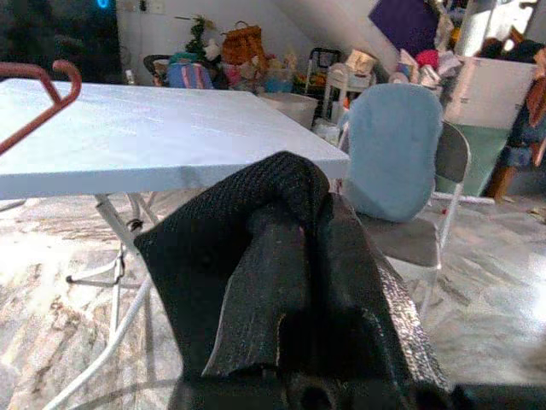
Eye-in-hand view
range to point (x=133, y=168): 511 millimetres
depth of point (x=438, y=248): 1017 millimetres
range offset point (x=472, y=305) behind point (x=410, y=121): 324 millimetres
